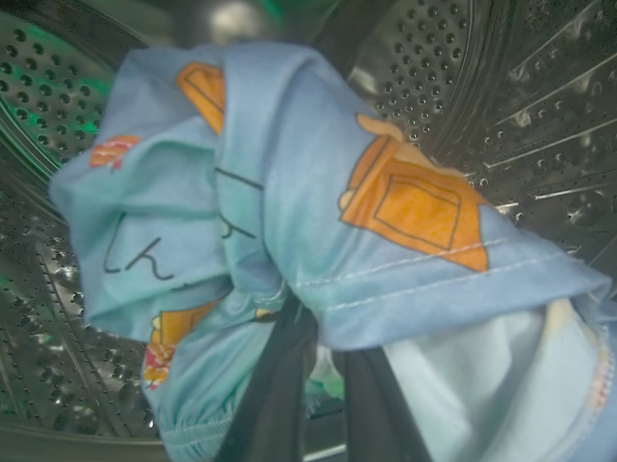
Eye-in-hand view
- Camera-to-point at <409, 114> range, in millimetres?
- approx. 364 millimetres
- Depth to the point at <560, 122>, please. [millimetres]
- approx. 241 millimetres
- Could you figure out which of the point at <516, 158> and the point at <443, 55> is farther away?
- the point at <443, 55>
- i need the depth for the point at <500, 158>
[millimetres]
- approx. 295 millimetres
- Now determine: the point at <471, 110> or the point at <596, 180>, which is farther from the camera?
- the point at <471, 110>
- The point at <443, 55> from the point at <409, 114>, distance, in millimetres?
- approx. 69 millimetres
